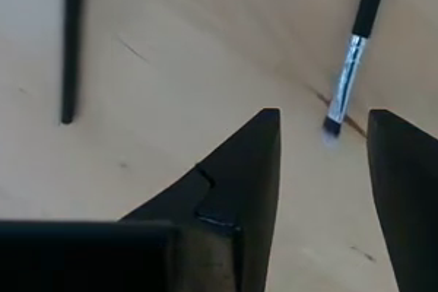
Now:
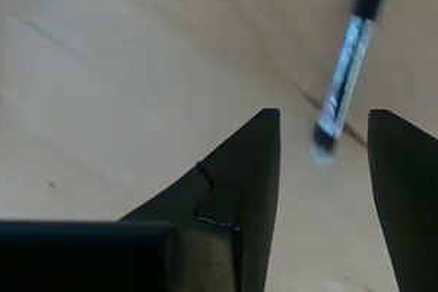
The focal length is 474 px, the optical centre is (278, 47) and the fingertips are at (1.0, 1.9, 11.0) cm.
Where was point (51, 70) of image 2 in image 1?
[132, 75]
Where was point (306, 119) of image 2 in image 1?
[318, 113]
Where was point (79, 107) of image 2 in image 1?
[150, 103]
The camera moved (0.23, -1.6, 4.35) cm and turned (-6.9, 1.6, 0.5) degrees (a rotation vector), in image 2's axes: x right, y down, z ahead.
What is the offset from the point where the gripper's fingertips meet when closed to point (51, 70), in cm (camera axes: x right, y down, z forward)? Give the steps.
Same point in image 1: (132, 75)
Lens distortion: small
With the camera's turn undone = (132, 75) rotated by (6.9, -1.6, -0.5) degrees = (117, 19)
Disparity in x = 117 - 51 = 66 px
Pixels from centre = 117 - 278 = -161 px
Depth = (focal length · move right - pixels from centre · move ahead) / disparity = (474 · 0.23 - (-161) · 4.35) / 66 = (109.02 - (-700.35)) / 66 = 809.37 / 66 = 12.3 cm
Right of the camera = (x - centre x) · depth / focal length = (51 - 278) · 12.3 / 474 = -5.9 cm
Down from the camera = (y - centre y) · depth / focal length = (70 - 47) · 12.3 / 474 = 0.6 cm
Offset = (right, down, depth) - fingertips = (-5.9, 0.6, 12.3) - (1.0, 1.9, 11.0) = (-6.9, -1.3, 1.3) cm
Between the fingers? no
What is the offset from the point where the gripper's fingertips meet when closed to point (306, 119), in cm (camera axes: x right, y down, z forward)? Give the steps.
Same point in image 1: (318, 113)
Lens distortion: small
With the camera's turn undone = (318, 113) rotated by (6.9, -1.6, -0.5) degrees = (305, 55)
Disparity in y = 55 - 119 = -64 px
Pixels from centre = 55 - 47 = 8 px
Depth = (focal length · move down - pixels from centre · move ahead) / disparity = (474 · (-1.6) - 8 · 4.35) / (-64) = (-758.4 - 34.8) / (-64) = -793.2 / (-64) = 12.4 cm
Right of the camera = (x - centre x) · depth / focal length = (306 - 278) · 12.4 / 474 = 0.7 cm
Down from the camera = (y - centre y) · depth / focal length = (119 - 47) · 12.4 / 474 = 1.9 cm
Offset = (right, down, depth) - fingertips = (0.7, 1.9, 12.4) - (1.0, 1.9, 11.0) = (-0.3, 0.0, 1.4) cm
Between the fingers? maybe
